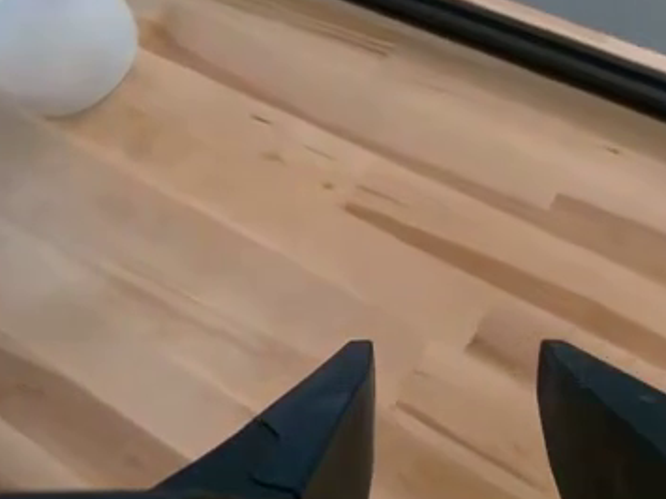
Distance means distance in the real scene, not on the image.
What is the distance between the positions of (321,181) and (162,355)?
0.151 metres

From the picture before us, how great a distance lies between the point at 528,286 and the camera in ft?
1.150

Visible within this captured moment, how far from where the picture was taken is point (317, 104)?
427 mm

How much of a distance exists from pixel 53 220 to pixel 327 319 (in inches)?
8.58

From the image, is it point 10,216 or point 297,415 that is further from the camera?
point 10,216

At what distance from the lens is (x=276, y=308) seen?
1.279 feet

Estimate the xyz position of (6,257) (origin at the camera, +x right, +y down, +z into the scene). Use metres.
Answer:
(-0.227, 0.006, 0.457)

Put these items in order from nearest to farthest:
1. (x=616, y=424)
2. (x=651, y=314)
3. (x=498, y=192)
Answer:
(x=616, y=424) → (x=651, y=314) → (x=498, y=192)

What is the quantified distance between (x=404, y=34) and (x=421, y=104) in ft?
0.187

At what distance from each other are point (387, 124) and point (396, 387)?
6.79 inches

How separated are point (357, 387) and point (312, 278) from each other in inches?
12.01

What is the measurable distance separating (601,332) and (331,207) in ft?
0.603

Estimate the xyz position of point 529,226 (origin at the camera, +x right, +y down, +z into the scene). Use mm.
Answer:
(120, -14, 361)

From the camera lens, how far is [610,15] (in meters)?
1.347

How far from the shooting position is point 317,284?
0.387 meters

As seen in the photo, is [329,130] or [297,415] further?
[329,130]

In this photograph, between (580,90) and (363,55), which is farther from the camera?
(363,55)

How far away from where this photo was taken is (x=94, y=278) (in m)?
0.433

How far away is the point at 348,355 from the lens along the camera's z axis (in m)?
0.099

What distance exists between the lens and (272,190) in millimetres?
416

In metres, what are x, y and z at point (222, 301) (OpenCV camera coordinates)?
(-0.069, 0.033, 0.402)

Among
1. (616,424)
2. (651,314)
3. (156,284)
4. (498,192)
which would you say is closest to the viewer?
(616,424)

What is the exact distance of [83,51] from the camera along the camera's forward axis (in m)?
0.434
